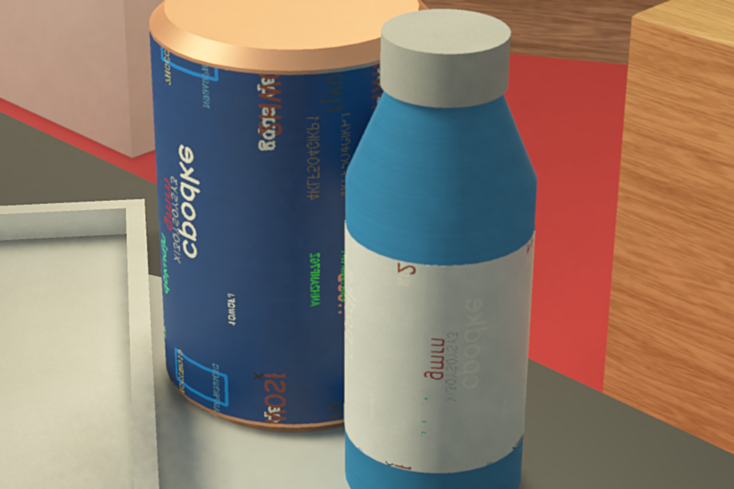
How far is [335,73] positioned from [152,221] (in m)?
0.180

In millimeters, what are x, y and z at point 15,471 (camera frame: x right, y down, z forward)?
(-90, 59, 466)

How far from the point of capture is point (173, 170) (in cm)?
46.6

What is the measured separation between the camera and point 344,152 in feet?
1.477

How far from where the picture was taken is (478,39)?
1.354ft

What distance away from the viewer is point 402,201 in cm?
41.6

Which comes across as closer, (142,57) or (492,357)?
(492,357)

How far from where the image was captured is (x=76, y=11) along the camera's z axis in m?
2.722

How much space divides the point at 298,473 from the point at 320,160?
8.4cm

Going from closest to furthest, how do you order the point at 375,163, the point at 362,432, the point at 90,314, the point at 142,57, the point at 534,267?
the point at 375,163 → the point at 362,432 → the point at 90,314 → the point at 534,267 → the point at 142,57

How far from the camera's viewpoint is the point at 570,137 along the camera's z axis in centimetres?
283.4

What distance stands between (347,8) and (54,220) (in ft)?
0.525

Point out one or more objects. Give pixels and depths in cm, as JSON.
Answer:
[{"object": "bottle", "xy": [439, 263], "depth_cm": 41.9}]

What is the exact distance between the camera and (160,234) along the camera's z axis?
1.605 feet

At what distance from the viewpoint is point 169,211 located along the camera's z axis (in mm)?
475

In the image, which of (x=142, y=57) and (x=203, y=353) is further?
(x=142, y=57)

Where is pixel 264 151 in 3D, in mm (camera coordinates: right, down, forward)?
(-25, -23, 448)

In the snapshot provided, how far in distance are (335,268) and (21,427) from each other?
0.097 metres
